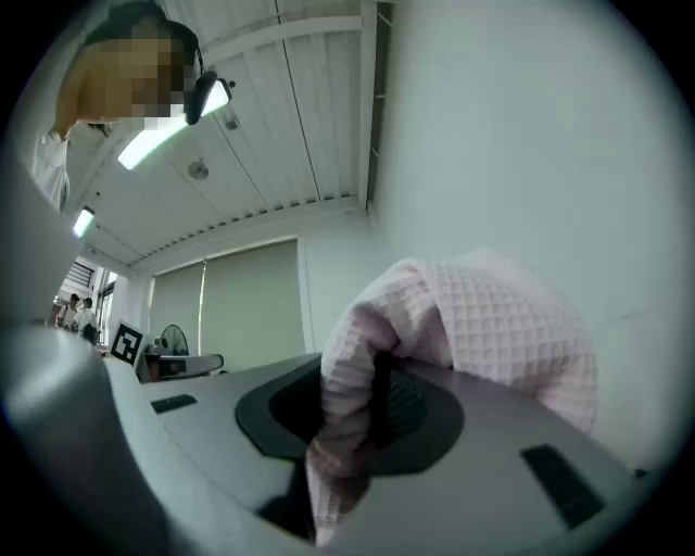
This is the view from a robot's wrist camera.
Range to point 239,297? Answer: 1.93 m
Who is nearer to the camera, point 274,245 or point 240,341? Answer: Point 240,341
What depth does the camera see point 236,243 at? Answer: 2.06 m
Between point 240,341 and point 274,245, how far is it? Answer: 1.34 m
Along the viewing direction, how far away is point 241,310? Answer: 1.87 m
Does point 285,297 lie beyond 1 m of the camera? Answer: Yes
